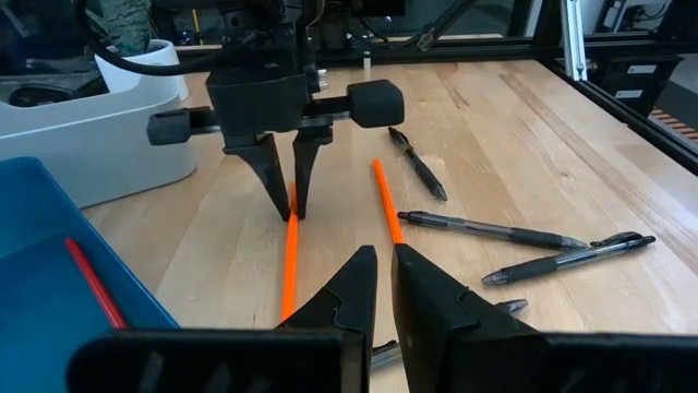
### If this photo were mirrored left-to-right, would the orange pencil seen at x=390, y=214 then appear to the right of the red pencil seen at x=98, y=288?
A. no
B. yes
A

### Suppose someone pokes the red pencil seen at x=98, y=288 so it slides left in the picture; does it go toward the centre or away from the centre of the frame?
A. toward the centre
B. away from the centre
B

